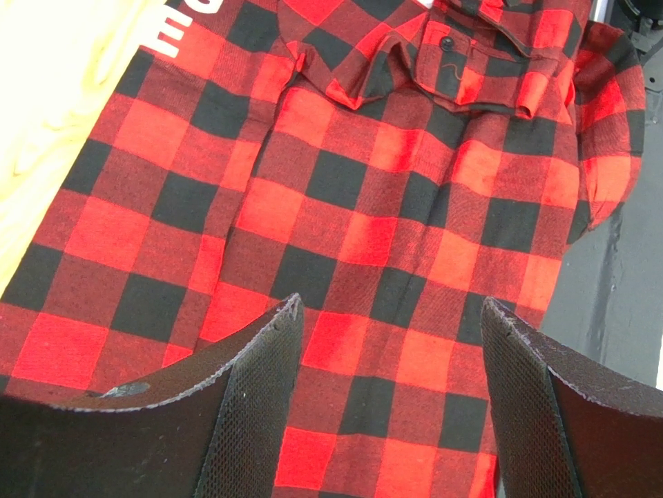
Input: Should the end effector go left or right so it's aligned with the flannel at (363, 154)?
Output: Left.
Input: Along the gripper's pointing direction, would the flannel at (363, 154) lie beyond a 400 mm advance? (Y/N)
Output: N.
